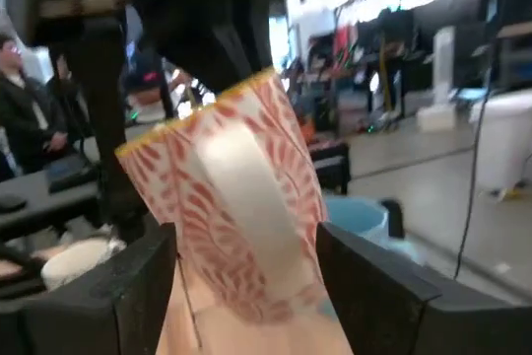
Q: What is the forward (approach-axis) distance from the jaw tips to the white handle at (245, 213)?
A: 0.015 m.
